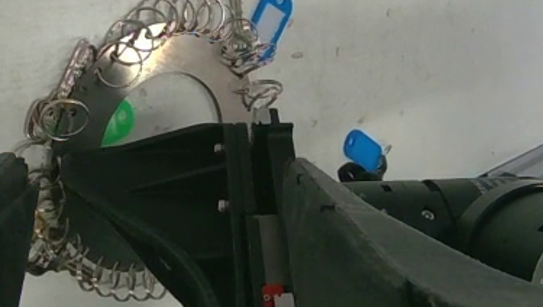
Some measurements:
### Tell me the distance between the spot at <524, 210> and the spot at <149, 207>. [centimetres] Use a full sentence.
Between the spot at <524, 210> and the spot at <149, 207>, the distance is 14.4 cm.

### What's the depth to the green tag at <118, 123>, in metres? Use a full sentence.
The range from the camera to the green tag at <118, 123> is 0.312 m.

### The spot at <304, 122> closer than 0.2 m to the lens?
No.

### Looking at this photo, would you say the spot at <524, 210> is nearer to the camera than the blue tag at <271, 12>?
Yes.

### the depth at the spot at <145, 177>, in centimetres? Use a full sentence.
From the viewpoint of this photo, the spot at <145, 177> is 26.9 cm away.

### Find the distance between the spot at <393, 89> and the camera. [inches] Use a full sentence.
Along the camera's viewing axis, the spot at <393, 89> is 19.8 in out.

